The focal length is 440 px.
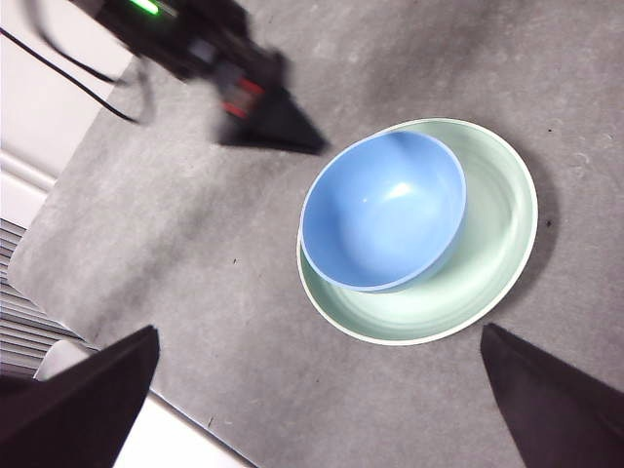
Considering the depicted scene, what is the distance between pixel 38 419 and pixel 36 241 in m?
0.75

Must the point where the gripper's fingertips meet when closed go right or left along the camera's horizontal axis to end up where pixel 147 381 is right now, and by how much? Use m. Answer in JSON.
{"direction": "left", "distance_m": 0.047}

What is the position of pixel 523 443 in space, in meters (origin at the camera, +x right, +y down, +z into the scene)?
(0.047, 0.049, 0.103)

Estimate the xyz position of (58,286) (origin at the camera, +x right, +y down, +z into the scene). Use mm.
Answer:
(-367, 75, 622)

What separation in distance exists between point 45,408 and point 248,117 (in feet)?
0.81

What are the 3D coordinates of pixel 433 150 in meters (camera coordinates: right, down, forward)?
(0.087, -0.063, 0.337)

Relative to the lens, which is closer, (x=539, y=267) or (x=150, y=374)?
(x=150, y=374)

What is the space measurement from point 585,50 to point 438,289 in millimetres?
233

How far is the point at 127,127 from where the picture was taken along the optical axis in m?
0.72

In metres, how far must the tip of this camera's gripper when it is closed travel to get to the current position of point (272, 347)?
0.29

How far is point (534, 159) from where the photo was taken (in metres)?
0.35

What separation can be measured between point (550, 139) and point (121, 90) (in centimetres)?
71.3

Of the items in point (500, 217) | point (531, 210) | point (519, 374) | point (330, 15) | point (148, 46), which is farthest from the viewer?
point (330, 15)

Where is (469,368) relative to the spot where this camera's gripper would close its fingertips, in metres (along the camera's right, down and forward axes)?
(0.104, 0.065, 0.186)

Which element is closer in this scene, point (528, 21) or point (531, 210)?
point (531, 210)

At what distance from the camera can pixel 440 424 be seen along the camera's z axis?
304 millimetres

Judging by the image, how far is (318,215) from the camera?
0.37 meters

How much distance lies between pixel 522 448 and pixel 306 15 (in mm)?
597

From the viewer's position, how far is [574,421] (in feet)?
0.28

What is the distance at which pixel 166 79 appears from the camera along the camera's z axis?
0.72 m

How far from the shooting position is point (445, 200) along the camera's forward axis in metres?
0.36

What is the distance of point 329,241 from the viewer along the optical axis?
374mm

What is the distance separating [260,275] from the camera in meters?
0.44

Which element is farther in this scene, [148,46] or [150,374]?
[148,46]

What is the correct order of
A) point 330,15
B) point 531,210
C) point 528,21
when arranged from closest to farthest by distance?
point 531,210
point 528,21
point 330,15

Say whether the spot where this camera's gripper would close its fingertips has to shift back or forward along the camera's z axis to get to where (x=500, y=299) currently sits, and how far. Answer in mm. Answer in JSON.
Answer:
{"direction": "forward", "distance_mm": 169}

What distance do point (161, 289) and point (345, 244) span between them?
9.70 inches
